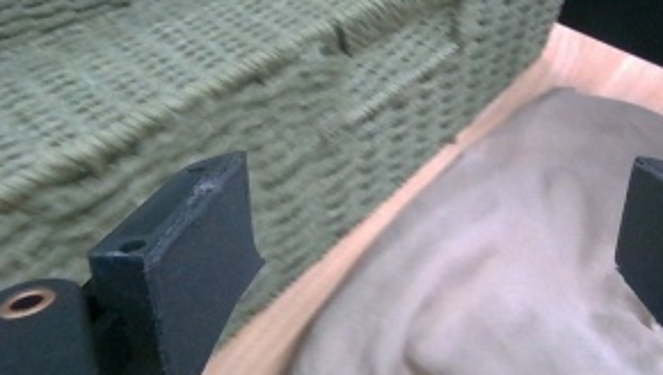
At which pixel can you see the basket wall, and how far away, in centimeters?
(136, 67), 33.9 centimeters

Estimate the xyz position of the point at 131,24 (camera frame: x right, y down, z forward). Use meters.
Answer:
(-0.142, -0.118, 0.371)

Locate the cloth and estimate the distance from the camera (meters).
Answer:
[545,273], 0.236 meters

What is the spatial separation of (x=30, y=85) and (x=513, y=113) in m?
0.30

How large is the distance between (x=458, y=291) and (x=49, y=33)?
12.54 inches

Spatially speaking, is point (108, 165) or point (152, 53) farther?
point (152, 53)

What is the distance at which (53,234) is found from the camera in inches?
5.20

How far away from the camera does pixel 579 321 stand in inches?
8.43

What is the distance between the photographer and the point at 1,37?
337 mm

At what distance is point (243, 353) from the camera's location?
21.4cm

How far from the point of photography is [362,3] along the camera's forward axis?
0.18m

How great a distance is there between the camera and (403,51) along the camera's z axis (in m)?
0.21

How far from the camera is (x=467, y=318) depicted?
0.721 ft

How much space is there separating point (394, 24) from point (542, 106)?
176 millimetres

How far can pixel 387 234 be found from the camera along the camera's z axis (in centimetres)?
24.9

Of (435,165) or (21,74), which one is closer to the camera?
(435,165)

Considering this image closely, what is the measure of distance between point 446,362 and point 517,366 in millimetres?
29

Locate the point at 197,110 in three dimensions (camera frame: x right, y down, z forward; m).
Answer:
(-0.037, -0.022, 0.145)

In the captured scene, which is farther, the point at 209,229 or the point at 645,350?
the point at 645,350
